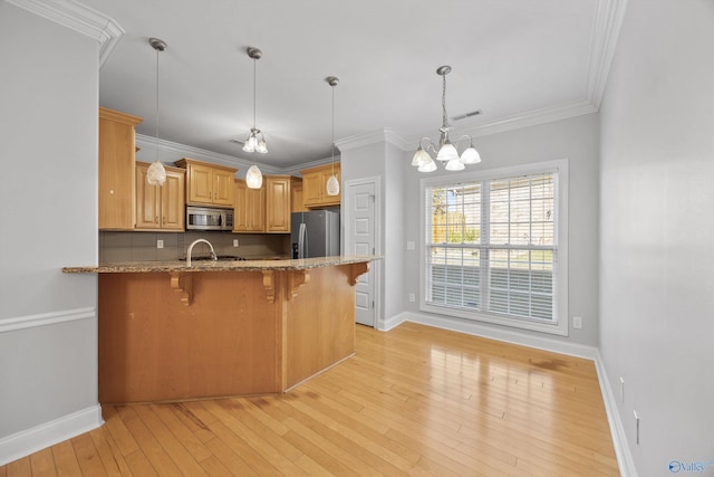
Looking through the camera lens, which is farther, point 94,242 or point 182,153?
point 182,153

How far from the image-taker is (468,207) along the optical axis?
387 centimetres

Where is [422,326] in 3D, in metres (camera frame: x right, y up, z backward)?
(0.94, -1.26, -4.10)

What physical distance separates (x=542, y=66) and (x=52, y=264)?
3904 mm

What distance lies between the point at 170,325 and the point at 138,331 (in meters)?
0.21

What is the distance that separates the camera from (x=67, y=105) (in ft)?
6.02

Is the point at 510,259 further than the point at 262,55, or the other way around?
the point at 510,259

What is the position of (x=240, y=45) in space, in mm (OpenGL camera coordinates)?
(-900, 1490, -2207)

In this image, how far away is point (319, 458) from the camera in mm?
1651

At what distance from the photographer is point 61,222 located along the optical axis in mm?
1812

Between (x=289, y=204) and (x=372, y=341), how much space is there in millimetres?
3049

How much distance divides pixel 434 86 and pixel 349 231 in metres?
2.28

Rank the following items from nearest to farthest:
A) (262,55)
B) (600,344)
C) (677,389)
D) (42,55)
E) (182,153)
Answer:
(677,389)
(42,55)
(262,55)
(600,344)
(182,153)

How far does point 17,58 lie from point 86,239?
3.60 feet

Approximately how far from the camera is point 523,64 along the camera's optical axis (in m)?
2.43

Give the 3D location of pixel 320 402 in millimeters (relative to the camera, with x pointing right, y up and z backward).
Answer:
(-281, -1270, -2213)

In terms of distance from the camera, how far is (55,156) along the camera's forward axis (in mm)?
1789

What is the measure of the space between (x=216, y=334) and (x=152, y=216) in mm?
2669

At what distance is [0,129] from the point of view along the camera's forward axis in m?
1.62

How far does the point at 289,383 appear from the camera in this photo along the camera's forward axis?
2396mm

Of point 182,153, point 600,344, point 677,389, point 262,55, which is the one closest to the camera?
point 677,389

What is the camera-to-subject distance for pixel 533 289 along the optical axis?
11.1 feet

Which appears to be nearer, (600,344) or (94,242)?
(94,242)
